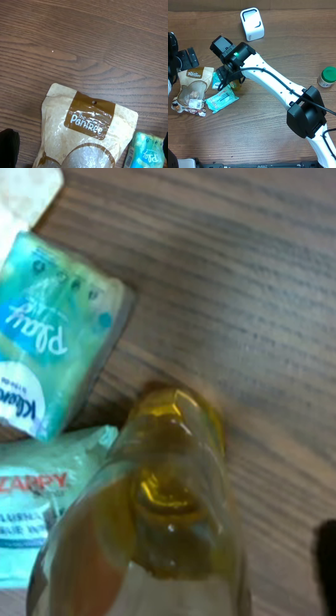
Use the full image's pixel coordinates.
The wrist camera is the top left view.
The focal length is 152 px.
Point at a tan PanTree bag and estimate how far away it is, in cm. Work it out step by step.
Pixel: (85, 136)
Edges: (41, 125), (131, 139)
Span in the image = √((131 − 41)² + (139 − 125)²) = 91 px
Actual span ≈ 14.2 cm
Distance from the camera = focal length × actual span ÷ span in the image = 152 × 14.2 ÷ 91 = 23.7 cm
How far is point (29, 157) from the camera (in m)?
0.238
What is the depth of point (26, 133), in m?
0.243
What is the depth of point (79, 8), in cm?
28.9
